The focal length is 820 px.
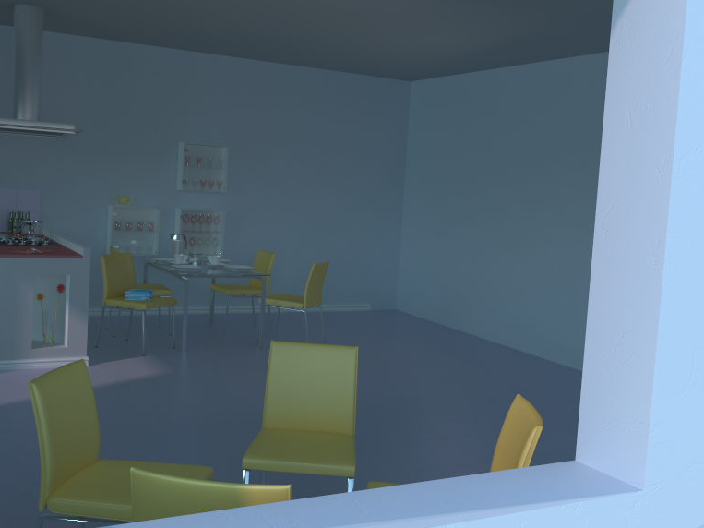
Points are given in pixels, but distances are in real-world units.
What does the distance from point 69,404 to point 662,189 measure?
1831 millimetres

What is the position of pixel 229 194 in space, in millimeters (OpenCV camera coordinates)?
(-1202, -683, 7975)

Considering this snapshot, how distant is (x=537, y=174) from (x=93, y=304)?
412 centimetres

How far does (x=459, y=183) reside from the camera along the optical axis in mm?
7995

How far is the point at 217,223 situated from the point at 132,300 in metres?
1.88

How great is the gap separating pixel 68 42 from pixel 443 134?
12.0 feet

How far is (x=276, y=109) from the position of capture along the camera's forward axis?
8.12 m

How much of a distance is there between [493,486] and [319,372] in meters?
1.52

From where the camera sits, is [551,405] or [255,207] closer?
[551,405]

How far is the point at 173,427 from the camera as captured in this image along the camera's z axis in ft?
14.1

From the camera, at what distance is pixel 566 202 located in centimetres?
662

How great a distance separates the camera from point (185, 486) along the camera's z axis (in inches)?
66.6

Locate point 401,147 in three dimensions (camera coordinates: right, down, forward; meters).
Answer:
(0.54, -1.27, 8.88)

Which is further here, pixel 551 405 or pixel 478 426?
pixel 551 405

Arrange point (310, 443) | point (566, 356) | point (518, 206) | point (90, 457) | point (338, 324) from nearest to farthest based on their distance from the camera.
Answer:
point (90, 457) < point (310, 443) < point (566, 356) < point (518, 206) < point (338, 324)

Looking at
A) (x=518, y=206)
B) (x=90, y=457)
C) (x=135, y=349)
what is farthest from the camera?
(x=518, y=206)

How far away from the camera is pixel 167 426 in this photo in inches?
170

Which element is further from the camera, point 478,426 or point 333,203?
point 333,203

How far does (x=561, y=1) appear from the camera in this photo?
4879 mm

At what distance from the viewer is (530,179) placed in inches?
276

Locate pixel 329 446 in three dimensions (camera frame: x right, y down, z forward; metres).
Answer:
(-0.08, 0.66, 2.98)

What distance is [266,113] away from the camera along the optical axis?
8068 mm

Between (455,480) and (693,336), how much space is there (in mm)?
601
